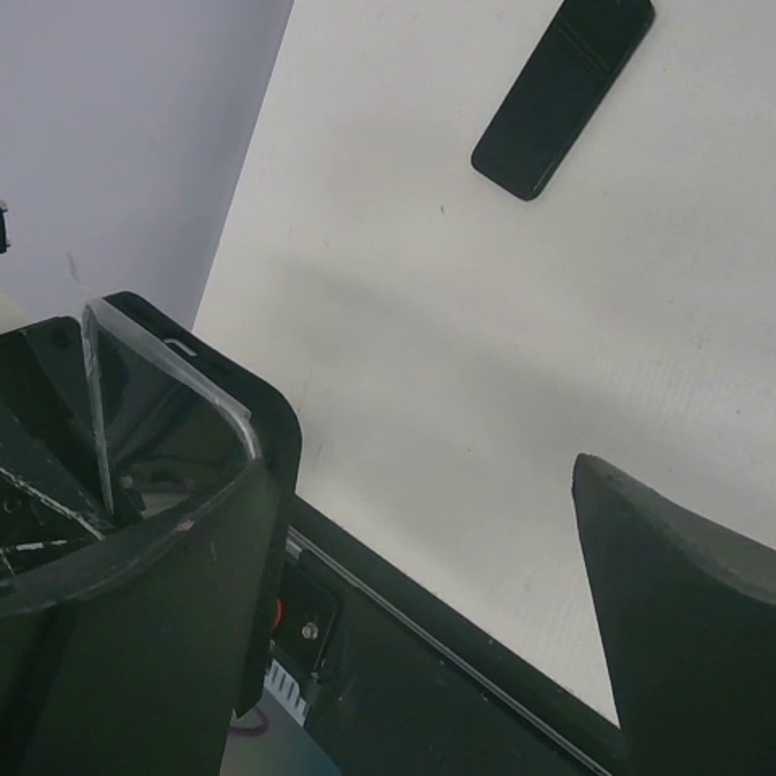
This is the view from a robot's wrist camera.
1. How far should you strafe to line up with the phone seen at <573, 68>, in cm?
Estimate: 10.0 centimeters right.
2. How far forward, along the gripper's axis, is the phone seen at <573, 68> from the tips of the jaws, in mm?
I'd say 365 millimeters.
